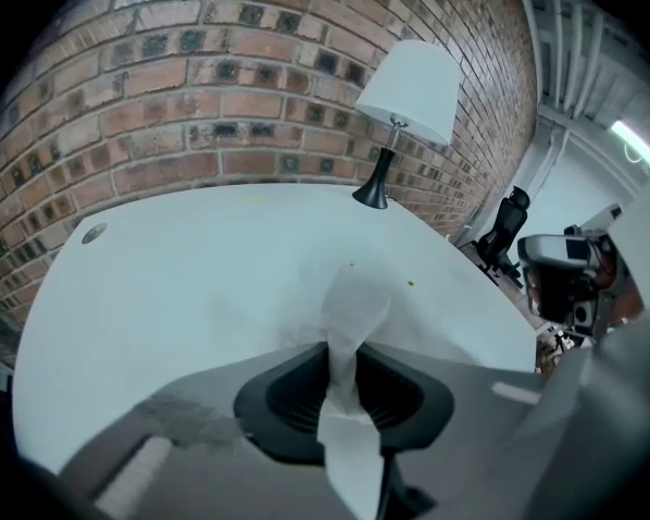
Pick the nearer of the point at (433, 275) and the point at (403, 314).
The point at (403, 314).
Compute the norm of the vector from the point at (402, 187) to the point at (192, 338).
~73.9 cm.
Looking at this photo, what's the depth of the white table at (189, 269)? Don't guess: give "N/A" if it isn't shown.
~15.7 cm.
